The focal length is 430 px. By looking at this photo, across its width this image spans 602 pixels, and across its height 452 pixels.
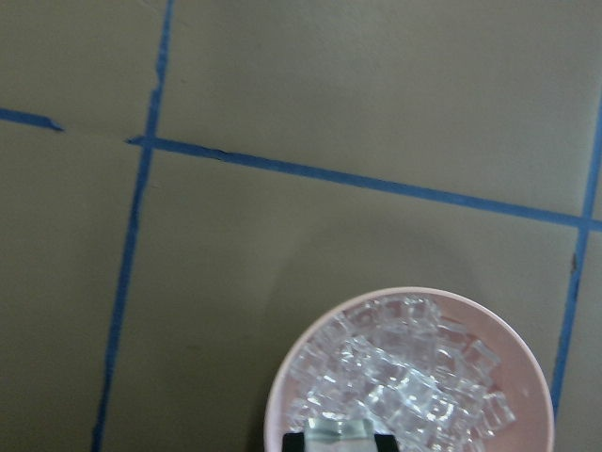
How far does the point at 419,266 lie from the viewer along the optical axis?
1.305 feet

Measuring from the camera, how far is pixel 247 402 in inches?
15.42

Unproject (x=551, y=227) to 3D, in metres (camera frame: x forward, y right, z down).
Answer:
(0.403, 0.232, 0.003)

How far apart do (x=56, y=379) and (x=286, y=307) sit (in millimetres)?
213

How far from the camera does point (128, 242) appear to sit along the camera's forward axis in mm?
386

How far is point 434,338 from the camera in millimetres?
343

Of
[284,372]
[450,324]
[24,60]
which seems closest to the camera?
[284,372]

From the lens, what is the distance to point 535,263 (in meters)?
0.403

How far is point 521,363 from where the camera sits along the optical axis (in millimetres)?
315

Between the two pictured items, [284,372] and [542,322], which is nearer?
[284,372]

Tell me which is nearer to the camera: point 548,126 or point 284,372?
point 284,372

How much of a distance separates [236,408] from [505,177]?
0.323 metres

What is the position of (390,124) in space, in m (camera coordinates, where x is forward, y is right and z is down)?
(0.395, 0.081, -0.091)

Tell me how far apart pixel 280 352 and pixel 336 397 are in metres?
0.072

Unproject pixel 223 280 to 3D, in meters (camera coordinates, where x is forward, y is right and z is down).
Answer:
(0.389, -0.071, 0.050)

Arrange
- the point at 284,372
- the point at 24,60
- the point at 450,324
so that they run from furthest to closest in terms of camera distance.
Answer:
the point at 24,60 → the point at 450,324 → the point at 284,372

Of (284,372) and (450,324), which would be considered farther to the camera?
(450,324)

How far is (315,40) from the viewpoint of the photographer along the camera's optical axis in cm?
39.1

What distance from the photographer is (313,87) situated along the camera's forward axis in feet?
1.285

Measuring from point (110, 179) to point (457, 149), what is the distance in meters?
0.313

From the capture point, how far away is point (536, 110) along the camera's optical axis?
1.318 ft

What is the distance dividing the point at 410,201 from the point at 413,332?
120 mm

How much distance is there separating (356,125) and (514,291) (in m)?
0.211
